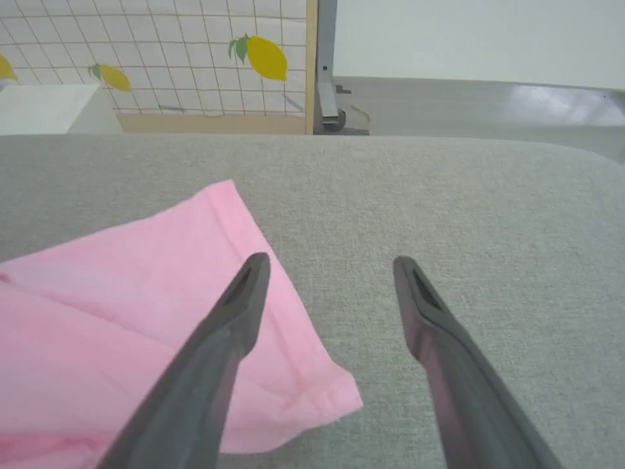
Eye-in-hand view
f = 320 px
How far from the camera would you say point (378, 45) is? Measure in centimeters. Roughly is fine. Around 82 centimeters.
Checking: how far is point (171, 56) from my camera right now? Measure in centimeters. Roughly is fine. Around 67 centimeters.
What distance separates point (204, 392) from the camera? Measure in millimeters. Around 65 millimeters.
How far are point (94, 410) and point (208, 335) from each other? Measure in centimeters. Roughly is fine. Around 11 centimeters.
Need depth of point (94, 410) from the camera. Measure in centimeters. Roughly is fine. Around 14 centimeters.
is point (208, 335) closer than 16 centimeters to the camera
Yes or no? Yes.
